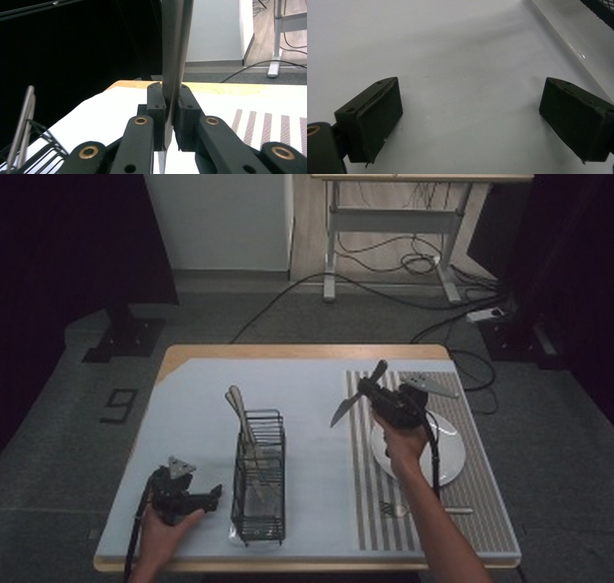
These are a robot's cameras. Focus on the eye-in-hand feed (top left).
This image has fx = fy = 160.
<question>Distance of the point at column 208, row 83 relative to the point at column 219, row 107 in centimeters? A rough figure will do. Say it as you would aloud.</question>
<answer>thirteen centimetres</answer>
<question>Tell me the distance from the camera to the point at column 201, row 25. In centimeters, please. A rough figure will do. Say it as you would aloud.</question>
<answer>one hundred sixty-four centimetres</answer>
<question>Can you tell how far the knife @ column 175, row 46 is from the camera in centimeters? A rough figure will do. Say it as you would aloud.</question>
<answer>seven centimetres</answer>
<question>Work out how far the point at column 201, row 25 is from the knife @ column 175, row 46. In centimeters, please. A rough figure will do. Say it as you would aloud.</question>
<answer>one hundred seventy-six centimetres</answer>
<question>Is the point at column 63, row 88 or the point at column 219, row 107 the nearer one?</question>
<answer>the point at column 219, row 107</answer>
